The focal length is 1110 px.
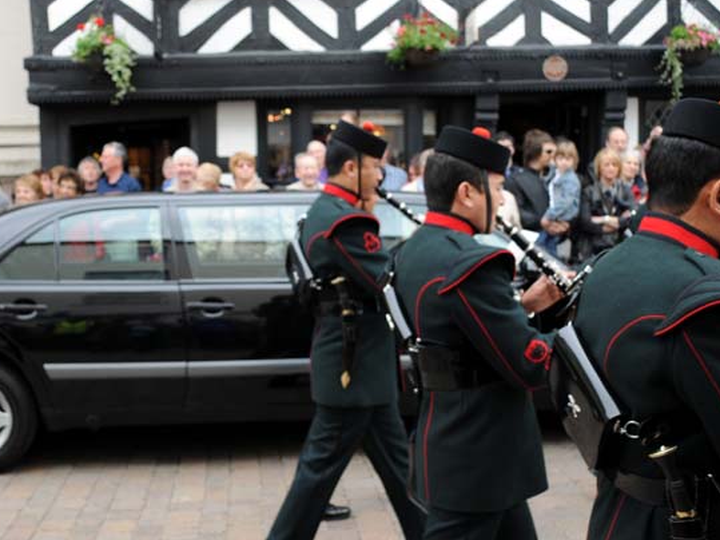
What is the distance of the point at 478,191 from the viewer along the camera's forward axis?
12.2 feet

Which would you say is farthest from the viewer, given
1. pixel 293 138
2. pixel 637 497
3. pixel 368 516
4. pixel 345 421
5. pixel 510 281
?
pixel 293 138

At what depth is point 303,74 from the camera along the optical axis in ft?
40.8

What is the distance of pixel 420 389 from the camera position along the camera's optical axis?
3.83 metres

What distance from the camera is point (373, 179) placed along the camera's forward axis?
4962 mm

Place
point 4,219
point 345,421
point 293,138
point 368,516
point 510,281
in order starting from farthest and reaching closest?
point 293,138, point 4,219, point 368,516, point 345,421, point 510,281

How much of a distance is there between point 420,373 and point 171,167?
634 cm

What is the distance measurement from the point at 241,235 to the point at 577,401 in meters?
4.57

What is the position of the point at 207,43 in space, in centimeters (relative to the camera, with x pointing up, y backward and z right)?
(253, -1234, -170)

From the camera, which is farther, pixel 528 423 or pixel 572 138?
pixel 572 138

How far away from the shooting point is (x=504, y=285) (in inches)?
134

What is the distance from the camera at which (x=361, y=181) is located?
4.93 meters

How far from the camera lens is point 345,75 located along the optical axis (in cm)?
1249

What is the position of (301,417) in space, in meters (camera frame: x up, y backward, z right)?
(-0.91, -6.84, -0.36)

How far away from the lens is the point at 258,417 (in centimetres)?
680

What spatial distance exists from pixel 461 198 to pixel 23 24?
1067cm

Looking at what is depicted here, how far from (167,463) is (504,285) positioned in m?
4.06

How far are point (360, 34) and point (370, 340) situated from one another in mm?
8323

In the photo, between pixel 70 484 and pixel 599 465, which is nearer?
pixel 599 465

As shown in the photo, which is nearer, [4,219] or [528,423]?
[528,423]

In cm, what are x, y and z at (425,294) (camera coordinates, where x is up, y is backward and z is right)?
(-8, -351, 20)

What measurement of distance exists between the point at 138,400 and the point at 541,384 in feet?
12.4

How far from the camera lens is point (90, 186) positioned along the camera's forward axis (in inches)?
401
